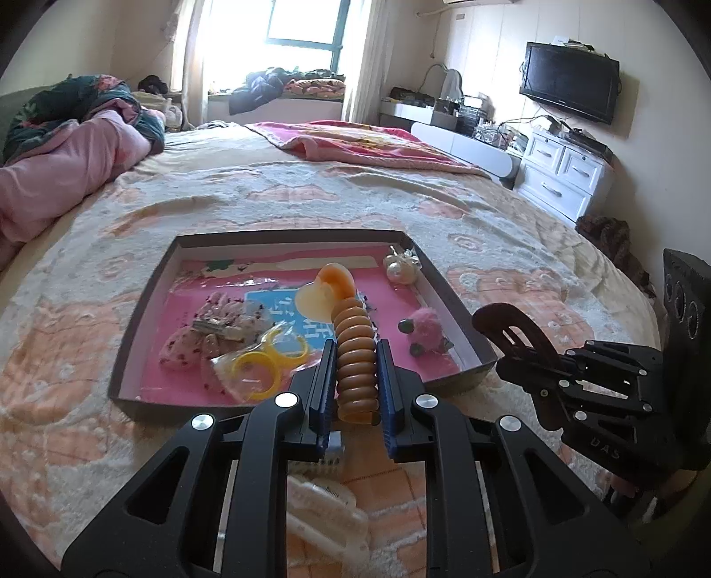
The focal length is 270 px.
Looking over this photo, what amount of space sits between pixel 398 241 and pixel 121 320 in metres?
0.36

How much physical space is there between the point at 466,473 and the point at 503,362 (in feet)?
0.41

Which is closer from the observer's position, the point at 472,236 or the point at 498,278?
the point at 498,278

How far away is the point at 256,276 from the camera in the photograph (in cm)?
30.0

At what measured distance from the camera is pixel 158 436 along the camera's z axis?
138 mm

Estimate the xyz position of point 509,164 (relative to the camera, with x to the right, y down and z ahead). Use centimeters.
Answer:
(99.0, -75.8, 143.3)

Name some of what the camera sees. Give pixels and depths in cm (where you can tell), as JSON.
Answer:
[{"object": "dark tray", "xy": [133, 321], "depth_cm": 17.5}, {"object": "pink fluffy clip", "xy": [423, 329], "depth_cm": 22.9}, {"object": "pink-white bow", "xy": [209, 334], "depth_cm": 19.5}, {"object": "orange spiral hair tie", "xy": [353, 355]}, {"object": "bag", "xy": [261, 360], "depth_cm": 18.9}]

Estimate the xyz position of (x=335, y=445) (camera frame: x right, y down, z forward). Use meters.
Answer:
(-0.011, 0.094, 0.139)

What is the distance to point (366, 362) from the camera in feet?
0.35

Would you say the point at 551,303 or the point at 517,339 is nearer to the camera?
the point at 517,339

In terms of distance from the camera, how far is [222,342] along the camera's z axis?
194 millimetres

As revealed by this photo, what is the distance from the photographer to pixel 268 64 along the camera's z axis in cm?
217.8

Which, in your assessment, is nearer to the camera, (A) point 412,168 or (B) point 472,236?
(B) point 472,236

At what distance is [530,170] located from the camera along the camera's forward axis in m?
1.35

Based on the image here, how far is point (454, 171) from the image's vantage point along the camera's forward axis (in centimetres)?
90.8

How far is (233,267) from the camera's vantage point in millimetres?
309

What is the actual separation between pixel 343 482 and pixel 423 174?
836mm

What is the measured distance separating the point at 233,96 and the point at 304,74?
0.78m
